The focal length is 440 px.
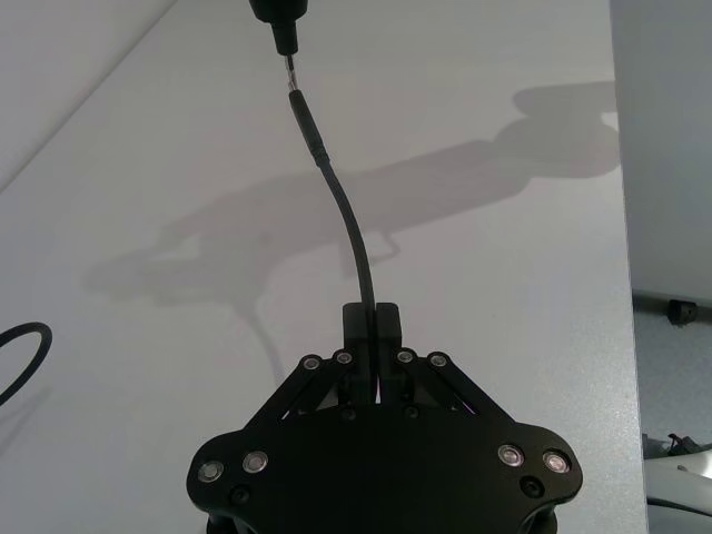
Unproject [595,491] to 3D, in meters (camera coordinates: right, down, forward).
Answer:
(0.116, 0.107, 0.209)

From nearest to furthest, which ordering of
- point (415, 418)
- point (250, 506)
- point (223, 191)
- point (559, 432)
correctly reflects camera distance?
point (250, 506), point (415, 418), point (559, 432), point (223, 191)

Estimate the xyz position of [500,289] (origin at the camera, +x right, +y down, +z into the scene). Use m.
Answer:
(0.092, 0.013, 0.278)

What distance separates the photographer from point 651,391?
1.032m

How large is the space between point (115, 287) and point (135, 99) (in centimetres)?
26.5

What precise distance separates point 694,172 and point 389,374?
40.34 inches

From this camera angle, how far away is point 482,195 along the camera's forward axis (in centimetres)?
32.6

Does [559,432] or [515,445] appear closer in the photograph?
[515,445]

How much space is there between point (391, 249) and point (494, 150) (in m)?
0.130

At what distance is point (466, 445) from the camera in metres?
0.101

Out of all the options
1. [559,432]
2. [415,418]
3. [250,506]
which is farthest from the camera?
[559,432]

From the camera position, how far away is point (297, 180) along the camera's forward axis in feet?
1.193

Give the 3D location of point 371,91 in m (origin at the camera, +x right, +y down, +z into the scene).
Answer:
(0.016, -0.173, 0.426)

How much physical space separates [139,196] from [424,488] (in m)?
0.367

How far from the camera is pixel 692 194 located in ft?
3.000

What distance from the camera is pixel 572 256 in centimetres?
28.6

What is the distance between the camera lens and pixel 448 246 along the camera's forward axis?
30.2cm

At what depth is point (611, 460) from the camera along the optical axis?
0.216 meters

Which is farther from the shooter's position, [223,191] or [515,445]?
[223,191]

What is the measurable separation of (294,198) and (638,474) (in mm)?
281

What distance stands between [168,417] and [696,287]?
4.175 ft

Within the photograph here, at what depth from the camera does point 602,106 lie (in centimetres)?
37.2

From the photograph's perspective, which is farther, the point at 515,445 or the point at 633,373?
the point at 633,373
